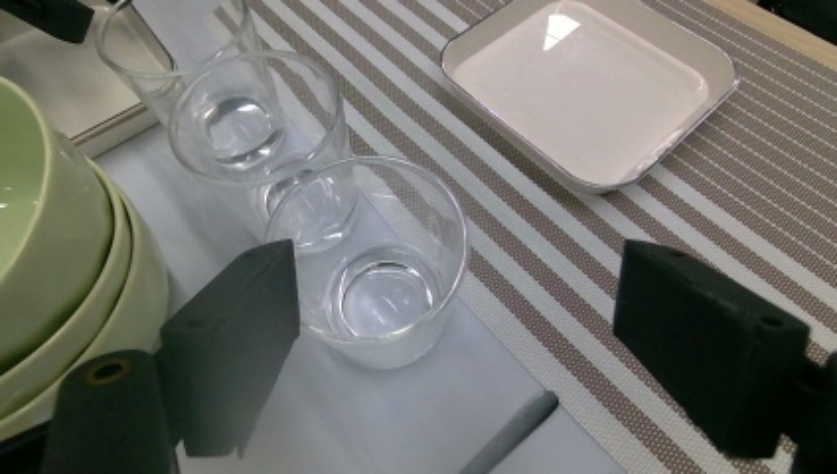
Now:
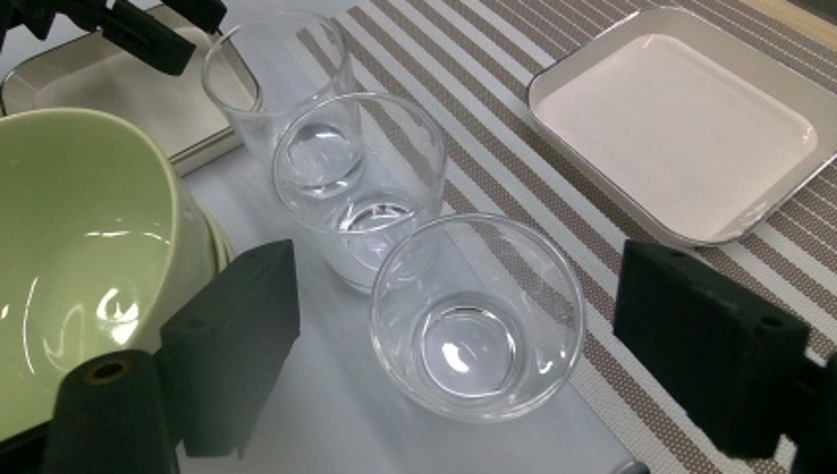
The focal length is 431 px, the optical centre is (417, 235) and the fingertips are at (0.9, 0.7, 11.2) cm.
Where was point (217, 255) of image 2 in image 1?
[114, 215]
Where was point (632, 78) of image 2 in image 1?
[543, 40]
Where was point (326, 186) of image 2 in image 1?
[246, 158]
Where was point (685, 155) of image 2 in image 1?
[592, 109]
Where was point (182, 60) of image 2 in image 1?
[82, 27]
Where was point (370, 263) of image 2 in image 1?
[293, 227]
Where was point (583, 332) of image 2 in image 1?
[467, 249]
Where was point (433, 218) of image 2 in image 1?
[334, 159]
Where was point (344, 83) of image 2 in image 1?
[248, 42]
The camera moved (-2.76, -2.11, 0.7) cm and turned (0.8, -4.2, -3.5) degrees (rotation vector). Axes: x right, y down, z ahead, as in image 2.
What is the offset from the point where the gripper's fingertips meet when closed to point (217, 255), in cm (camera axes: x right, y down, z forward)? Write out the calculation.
Same point in image 1: (114, 215)
Lens distortion: small
With the camera's turn undone = (114, 215) rotated by (-0.8, 4.2, 3.5) degrees = (161, 205)
Disparity in x = 161 - 217 = -56 px
Pixels from centre = 161 - 417 = -256 px
Depth = (focal length · move right - pixels from centre · move ahead) / disparity = (431 · (-2.76) - (-256) · 0.7) / (-56) = (-1189.56 - (-179.2)) / (-56) = -1010.36 / (-56) = 18.0 cm
Right of the camera = (x - centre x) · depth / focal length = (217 - 417) · 18.0 / 431 = -8.4 cm
Down from the camera = (y - centre y) · depth / focal length = (255 - 235) · 18.0 / 431 = 0.8 cm
From the fingertips = (right, down, depth) - fingertips = (-8.4, 0.8, 18.0) - (0.9, 0.7, 11.2) = (-9.3, 0.1, 6.8) cm
Would closing now pinch that exact spot? no
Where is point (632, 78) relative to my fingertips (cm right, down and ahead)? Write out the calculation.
Same point in image 1: (543, 40)
Lens distortion: small
With the camera's turn undone = (543, 40) rotated by (-0.8, 4.2, 3.5) degrees = (589, 51)
Disparity in x = 589 - 632 = -43 px
Pixels from centre = 589 - 417 = 172 px
Depth = (focal length · move right - pixels from centre · move ahead) / disparity = (431 · (-2.76) - 172 · 0.7) / (-43) = (-1189.56 - 120.4) / (-43) = -1309.96 / (-43) = 30.5 cm
Right of the camera ≈ 15.4 cm
Down from the camera ≈ -11.3 cm
From the fingertips = (right, down, depth) - fingertips = (15.4, -11.3, 30.5) - (0.9, 0.7, 11.2) = (14.5, -12.0, 19.3) cm
Would closing now pinch that exact spot? no
